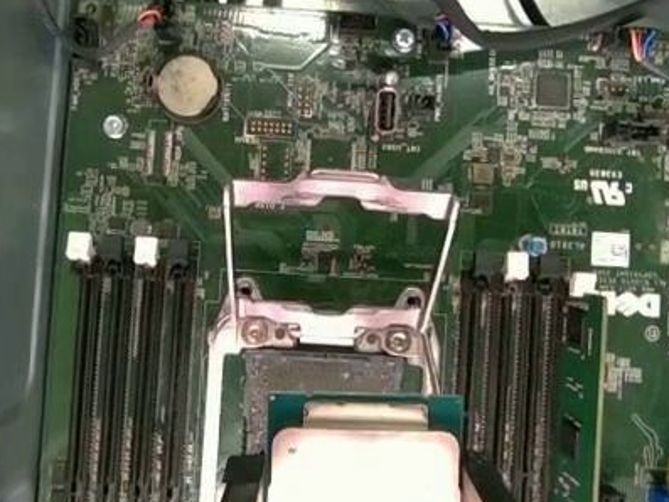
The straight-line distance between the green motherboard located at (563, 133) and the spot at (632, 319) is 6.7 centimetres.
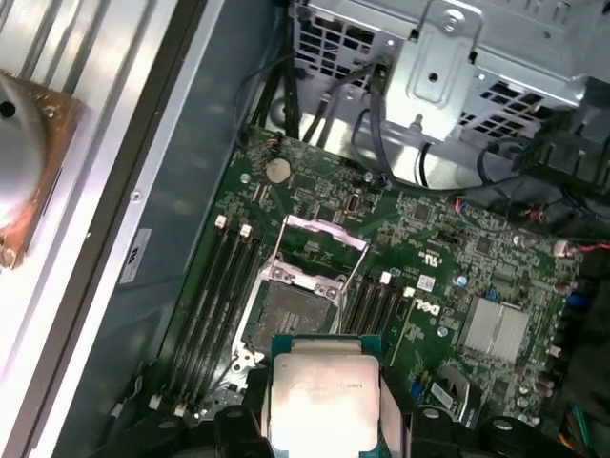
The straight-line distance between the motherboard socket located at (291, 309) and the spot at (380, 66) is 19.2 centimetres.
